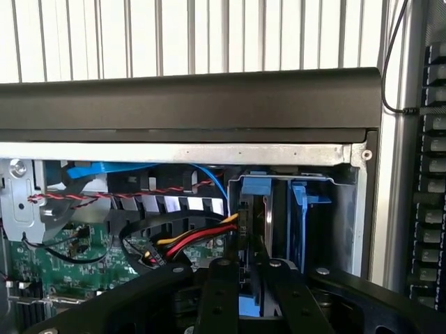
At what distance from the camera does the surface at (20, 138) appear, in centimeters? The surface at (20, 138) sits about 17 cm away.
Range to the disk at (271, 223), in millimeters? 169 mm.
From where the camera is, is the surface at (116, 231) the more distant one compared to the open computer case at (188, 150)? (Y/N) Y
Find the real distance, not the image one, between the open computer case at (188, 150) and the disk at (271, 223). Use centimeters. Roughly 7 cm in a straight line.
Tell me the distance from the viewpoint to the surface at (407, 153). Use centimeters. Roughly 28 cm.
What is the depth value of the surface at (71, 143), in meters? 0.16 m or so.
